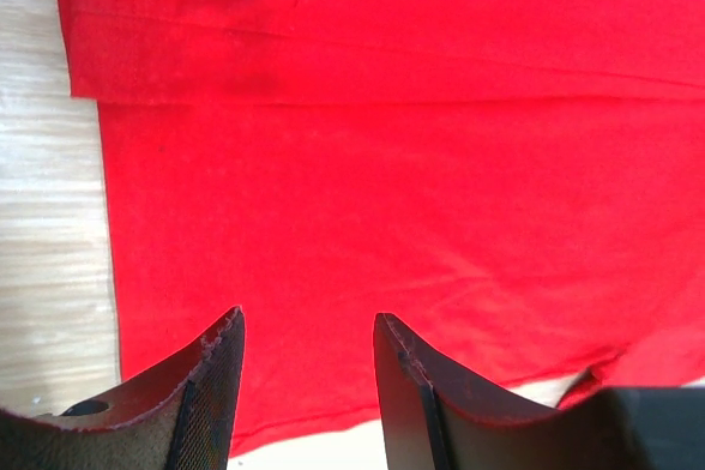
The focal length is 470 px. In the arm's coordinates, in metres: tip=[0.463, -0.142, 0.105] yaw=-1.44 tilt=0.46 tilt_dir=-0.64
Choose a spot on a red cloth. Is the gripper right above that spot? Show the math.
Red cloth: at (461, 150)
Going straight down, the gripper lands at: (252, 205)
Error right in the picture ≈ 0.106 m
Error up in the picture ≈ 0.016 m
Picture right, in the arm's axes = (cos(yaw), sin(yaw)) = (cos(-1.44), sin(-1.44)) = (0.130, -0.991)
Picture up, in the arm's axes = (-sin(yaw), cos(yaw)) = (0.991, 0.130)
Move = error right * picture right + error up * picture up = 0.106 * (0.130, -0.991) + 0.016 * (0.991, 0.130) = (0.030, -0.103) m
New position = tip + move = (0.463, -0.142) + (0.030, -0.103) = (0.493, -0.245) m
Length of the move = sqrt(0.030^2 + (-0.103)^2) = 0.107 m
Lined up (within 0.02 m)? 0.107 >= 0.02, so no
